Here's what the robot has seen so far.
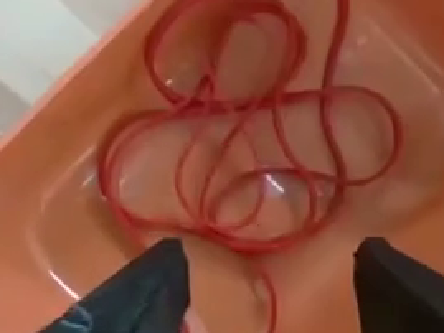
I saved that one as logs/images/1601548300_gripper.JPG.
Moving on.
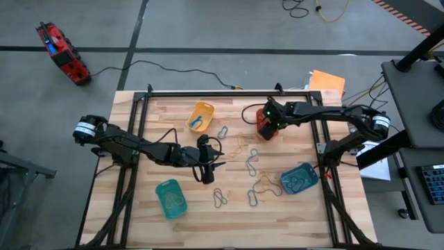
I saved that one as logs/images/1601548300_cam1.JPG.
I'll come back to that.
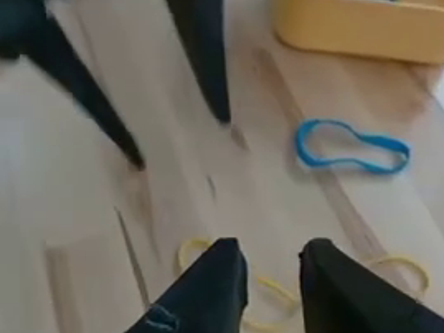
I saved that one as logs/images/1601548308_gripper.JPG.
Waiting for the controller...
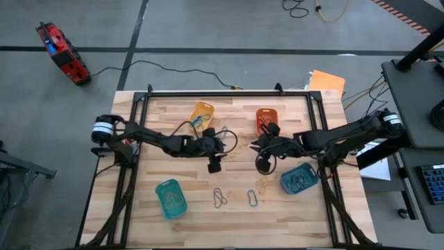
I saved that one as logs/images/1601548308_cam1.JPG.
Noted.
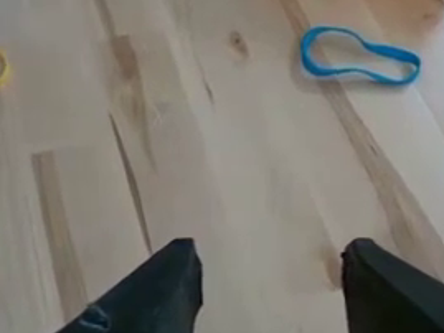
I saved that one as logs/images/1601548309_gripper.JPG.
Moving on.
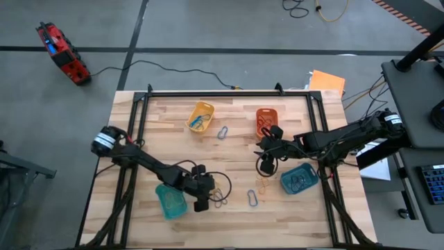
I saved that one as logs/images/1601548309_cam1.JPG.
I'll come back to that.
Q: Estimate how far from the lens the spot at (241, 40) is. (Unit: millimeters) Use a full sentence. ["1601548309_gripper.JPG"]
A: The distance from the camera to the spot at (241, 40) is 320 millimeters.
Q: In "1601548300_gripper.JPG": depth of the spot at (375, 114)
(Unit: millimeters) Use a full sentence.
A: The z-distance from the camera to the spot at (375, 114) is 167 millimeters.
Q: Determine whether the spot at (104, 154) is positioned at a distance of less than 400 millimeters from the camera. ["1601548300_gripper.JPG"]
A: Yep.
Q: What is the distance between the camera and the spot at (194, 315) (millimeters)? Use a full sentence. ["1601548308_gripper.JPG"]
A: From the lens, the spot at (194, 315) is about 71 millimeters away.
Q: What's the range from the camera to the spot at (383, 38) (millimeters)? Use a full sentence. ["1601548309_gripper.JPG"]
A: The range from the camera to the spot at (383, 38) is 331 millimeters.
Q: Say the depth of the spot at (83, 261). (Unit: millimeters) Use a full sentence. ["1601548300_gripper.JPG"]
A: From the look of it, the spot at (83, 261) is 165 millimeters from the camera.
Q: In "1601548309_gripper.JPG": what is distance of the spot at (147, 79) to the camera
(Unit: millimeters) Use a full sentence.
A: From the look of it, the spot at (147, 79) is 301 millimeters from the camera.
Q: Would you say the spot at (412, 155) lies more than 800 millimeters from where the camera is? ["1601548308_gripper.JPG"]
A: Nope.
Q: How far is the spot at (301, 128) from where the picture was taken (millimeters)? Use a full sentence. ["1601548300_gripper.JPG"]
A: The camera sees the spot at (301, 128) at a depth of 167 millimeters.
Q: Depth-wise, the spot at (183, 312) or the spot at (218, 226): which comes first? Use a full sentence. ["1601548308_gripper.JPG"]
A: Of the spot at (183, 312) and the spot at (218, 226), the camera is closer to the spot at (183, 312).
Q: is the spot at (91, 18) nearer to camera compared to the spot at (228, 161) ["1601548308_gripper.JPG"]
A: Nope.
